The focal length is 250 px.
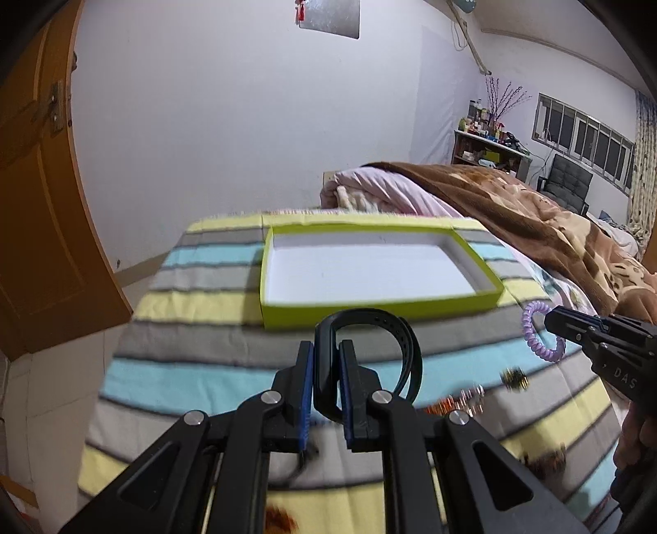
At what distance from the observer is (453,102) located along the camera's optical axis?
5.223ft

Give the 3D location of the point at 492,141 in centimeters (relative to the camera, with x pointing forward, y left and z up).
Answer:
(162.0, -149.6, 125.3)

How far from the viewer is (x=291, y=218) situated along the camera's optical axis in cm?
41.7

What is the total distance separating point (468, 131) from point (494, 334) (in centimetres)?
243.3

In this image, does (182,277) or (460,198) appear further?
(460,198)

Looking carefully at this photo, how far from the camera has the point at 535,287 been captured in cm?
30.0

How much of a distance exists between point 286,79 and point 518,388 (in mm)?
1381

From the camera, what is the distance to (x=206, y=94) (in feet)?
2.58

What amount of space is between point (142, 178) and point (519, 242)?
142.9 centimetres

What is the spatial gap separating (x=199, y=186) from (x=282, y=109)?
1.816ft

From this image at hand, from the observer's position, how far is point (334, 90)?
109.0 centimetres

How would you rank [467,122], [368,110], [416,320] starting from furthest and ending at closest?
[467,122], [368,110], [416,320]

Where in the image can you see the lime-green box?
(382, 306)

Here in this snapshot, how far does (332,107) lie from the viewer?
1153mm

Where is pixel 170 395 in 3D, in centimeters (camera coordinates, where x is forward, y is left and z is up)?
(16.8, 13.0, -9.5)

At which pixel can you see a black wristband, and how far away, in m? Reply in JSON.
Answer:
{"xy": [394, 329], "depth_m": 0.137}

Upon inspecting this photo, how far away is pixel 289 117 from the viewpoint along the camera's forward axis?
3.509 ft

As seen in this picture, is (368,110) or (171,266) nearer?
(171,266)

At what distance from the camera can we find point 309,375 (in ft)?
0.32
